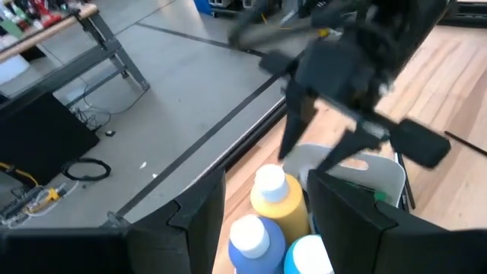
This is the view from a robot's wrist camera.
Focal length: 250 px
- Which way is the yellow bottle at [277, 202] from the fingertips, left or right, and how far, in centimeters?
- 1.8 cm right
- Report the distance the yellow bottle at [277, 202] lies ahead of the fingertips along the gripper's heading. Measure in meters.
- 0.091 m
